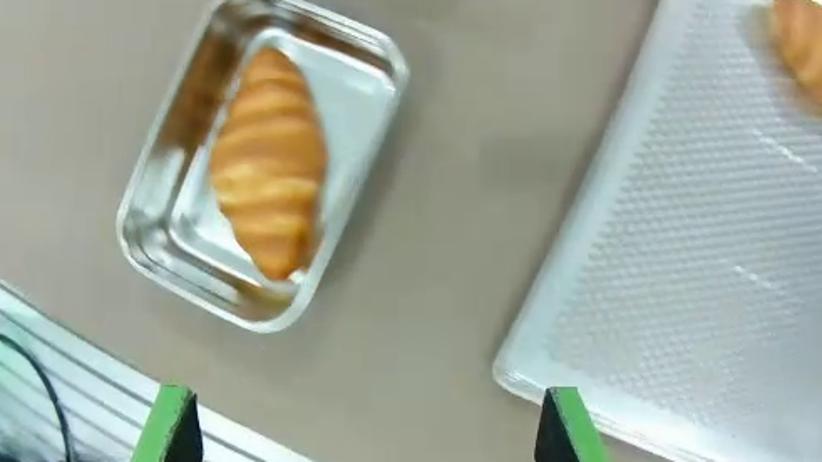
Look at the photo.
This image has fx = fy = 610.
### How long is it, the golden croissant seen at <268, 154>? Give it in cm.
12.9 cm

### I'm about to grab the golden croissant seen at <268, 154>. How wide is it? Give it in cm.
7.0 cm

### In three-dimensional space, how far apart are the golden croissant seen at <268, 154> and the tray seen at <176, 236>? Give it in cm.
9.8 cm

